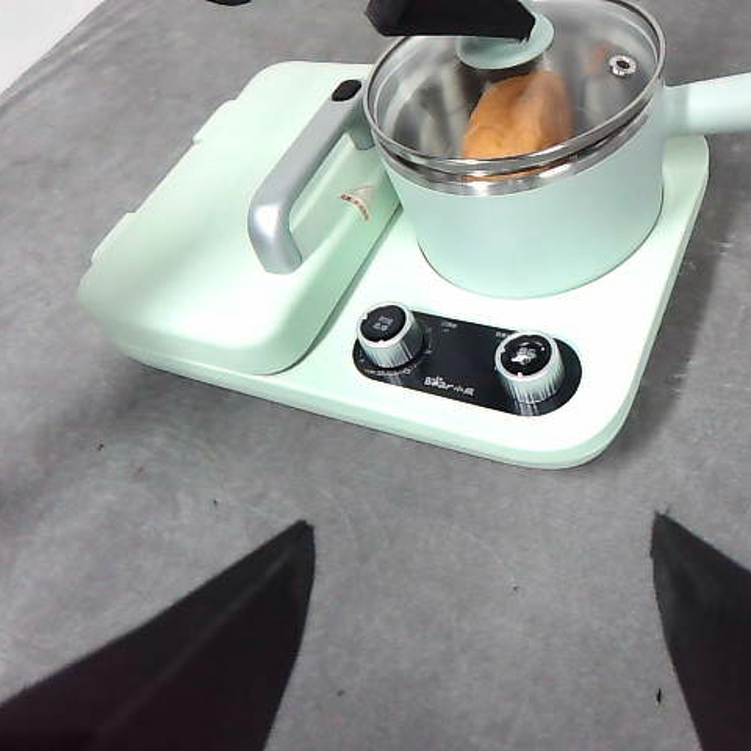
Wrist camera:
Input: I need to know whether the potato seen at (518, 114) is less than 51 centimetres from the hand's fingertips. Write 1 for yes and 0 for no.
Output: 1
